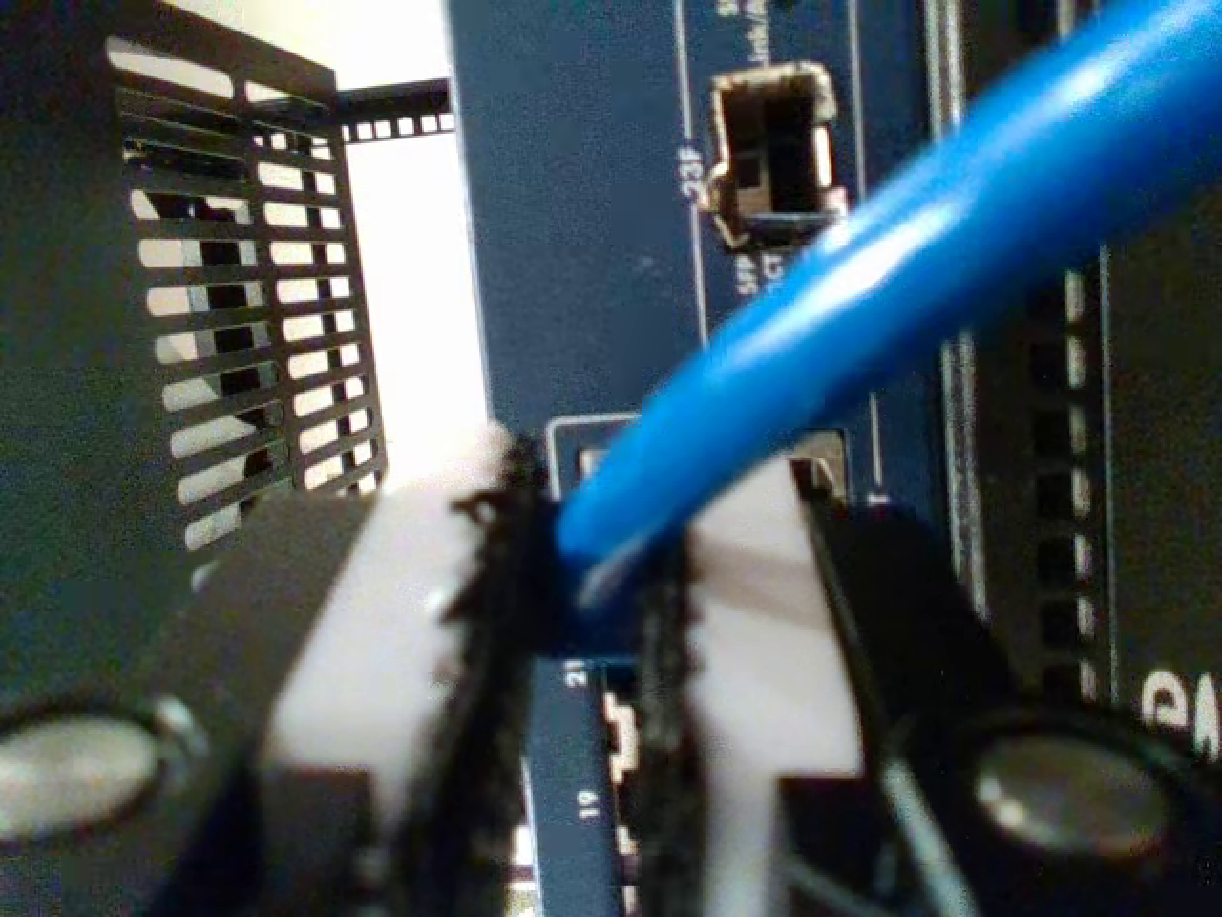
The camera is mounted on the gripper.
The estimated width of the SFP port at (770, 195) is 1.1 centimeters.
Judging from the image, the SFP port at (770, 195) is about 1.7 centimeters long.
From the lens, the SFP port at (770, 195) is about 11.6 centimeters away.
